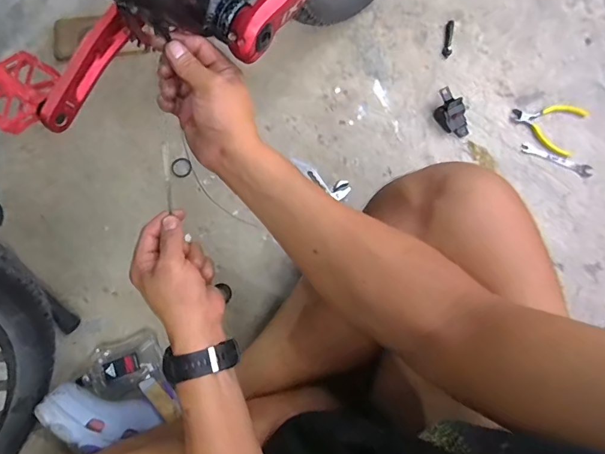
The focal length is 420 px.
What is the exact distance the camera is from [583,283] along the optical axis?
0.705 metres

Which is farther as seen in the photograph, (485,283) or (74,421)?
(74,421)

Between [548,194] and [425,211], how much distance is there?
15.93 inches

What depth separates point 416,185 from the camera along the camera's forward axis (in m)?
0.461

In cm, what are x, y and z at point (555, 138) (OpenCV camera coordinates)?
(41.5, -14.6, 75.1)

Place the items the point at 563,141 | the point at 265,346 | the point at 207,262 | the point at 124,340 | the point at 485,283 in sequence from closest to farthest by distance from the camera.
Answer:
the point at 485,283
the point at 207,262
the point at 265,346
the point at 124,340
the point at 563,141

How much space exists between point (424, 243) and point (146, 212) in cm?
43.6

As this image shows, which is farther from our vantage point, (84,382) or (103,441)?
(84,382)

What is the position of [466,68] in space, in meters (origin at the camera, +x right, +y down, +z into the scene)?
(0.283, -0.278, 0.776)

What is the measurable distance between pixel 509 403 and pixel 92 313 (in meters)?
0.555

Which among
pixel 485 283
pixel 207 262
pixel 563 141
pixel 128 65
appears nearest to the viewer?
pixel 485 283

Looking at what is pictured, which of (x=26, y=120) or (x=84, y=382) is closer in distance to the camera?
(x=26, y=120)

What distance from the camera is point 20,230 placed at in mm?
636

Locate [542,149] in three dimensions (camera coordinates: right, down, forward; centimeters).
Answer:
(39.4, -12.8, 74.8)

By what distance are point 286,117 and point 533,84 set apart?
43.4 centimetres

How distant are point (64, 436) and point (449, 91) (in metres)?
0.748

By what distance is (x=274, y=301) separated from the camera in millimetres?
660

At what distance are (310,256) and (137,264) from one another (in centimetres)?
17.5

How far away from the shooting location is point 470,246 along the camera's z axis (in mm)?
418

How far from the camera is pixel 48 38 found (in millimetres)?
722

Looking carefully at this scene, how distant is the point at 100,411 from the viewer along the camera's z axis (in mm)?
501

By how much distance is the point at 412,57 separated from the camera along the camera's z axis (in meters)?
0.771

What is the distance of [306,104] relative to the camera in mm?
727
